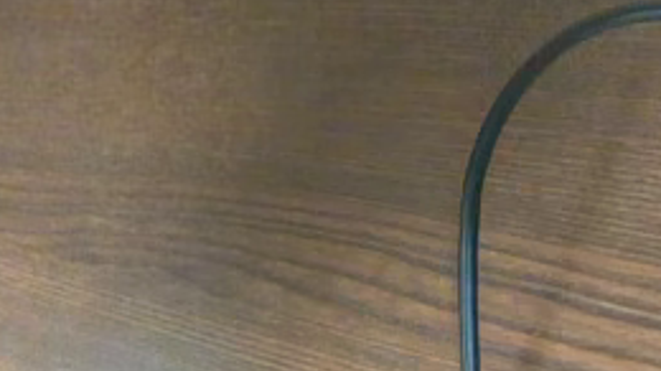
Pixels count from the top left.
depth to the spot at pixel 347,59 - 31 cm
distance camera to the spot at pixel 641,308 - 23 cm
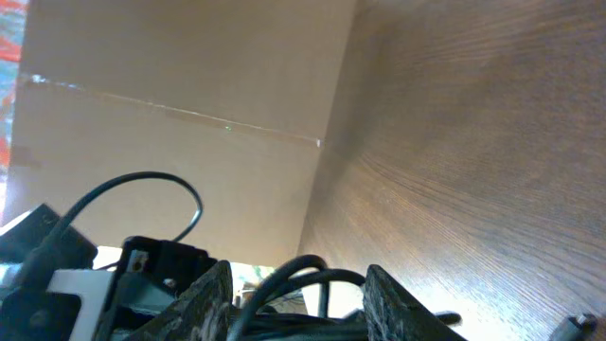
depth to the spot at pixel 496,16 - 31 cm
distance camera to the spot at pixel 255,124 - 84 cm
